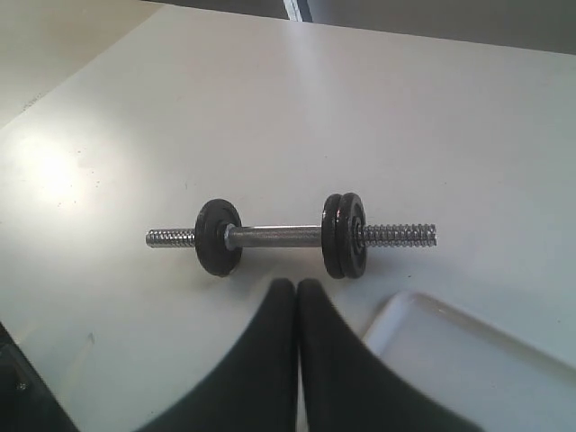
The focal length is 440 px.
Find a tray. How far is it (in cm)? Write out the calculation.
Pixel: (469, 359)
Endpoints: (455, 411), (496, 328)
Apparent size = sqrt((496 - 455)^2 + (411 - 328)^2) = 93 px
True size ≈ 9.0 cm
Depth = focal length * true size / apparent size = 440 * 9.0 / 93 = 42.6 cm
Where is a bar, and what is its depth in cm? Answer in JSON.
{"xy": [275, 236], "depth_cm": 51.1}
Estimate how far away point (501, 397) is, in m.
0.40
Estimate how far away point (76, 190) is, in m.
0.79
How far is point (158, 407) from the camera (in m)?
0.48
